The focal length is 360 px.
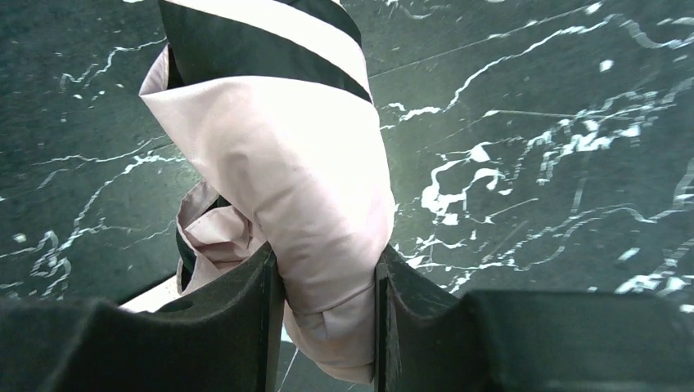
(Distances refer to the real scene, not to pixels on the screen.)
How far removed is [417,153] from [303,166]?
3.20 inches

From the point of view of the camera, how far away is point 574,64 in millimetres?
165

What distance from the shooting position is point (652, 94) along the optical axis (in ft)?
0.572

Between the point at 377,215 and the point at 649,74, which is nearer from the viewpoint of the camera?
the point at 377,215

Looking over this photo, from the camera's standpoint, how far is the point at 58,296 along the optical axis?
157 mm

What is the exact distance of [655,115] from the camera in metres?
0.177

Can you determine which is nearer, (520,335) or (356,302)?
(520,335)

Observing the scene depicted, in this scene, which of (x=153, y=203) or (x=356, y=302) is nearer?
(x=356, y=302)

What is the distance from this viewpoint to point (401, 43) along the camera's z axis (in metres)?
0.153

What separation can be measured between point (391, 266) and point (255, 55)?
2.76 inches

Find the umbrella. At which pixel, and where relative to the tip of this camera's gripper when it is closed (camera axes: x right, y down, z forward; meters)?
(270, 163), offset (-0.013, -0.028, -0.051)

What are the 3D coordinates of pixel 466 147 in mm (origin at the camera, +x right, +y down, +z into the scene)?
(56, -25, 167)

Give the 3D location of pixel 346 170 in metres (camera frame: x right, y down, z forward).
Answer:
(0.000, -0.009, 0.103)

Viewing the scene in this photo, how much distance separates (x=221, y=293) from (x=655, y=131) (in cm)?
21.7

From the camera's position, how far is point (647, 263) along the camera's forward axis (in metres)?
0.197

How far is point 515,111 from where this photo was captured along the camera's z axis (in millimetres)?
166

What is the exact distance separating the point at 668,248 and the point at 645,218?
0.084 ft

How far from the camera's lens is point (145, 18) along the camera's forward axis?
0.138 meters
